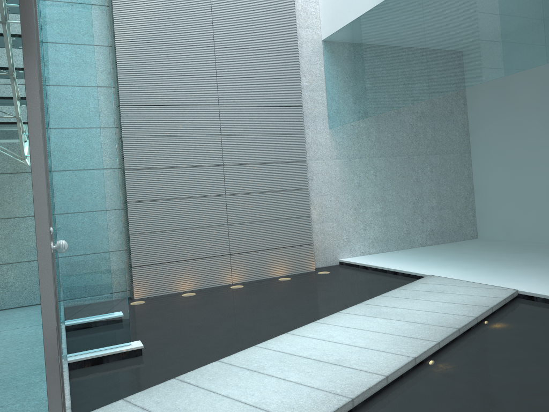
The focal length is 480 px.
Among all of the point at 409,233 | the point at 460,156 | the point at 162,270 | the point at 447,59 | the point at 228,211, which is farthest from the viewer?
the point at 460,156

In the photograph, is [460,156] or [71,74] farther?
[460,156]

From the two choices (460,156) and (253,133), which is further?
(460,156)

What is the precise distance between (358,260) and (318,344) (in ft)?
9.69

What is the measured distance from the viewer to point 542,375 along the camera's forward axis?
2.12m

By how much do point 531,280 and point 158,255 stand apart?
329 centimetres

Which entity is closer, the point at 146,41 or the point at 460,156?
the point at 146,41

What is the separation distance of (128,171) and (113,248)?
1836 millimetres

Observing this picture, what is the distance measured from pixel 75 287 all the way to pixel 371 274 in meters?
3.03

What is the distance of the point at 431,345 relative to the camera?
2.45m

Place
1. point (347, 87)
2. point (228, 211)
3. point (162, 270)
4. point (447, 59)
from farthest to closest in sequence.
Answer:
point (347, 87)
point (228, 211)
point (162, 270)
point (447, 59)

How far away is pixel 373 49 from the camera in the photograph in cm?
486

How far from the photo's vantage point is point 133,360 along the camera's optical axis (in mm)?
2766

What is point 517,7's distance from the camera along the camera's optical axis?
3353 mm

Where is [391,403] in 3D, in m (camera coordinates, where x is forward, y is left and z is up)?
(1.96, -0.48, -0.88)

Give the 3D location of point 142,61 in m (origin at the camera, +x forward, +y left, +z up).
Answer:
(4.65, 1.29, 1.25)

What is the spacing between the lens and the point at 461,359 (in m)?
2.38

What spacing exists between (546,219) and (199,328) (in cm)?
452

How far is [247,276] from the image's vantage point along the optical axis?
5012 mm

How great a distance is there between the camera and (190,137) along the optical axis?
482 centimetres

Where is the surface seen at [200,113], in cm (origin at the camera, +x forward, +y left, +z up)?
(488, 76, 78)

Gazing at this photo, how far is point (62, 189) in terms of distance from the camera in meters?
2.74

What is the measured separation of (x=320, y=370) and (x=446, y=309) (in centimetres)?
128
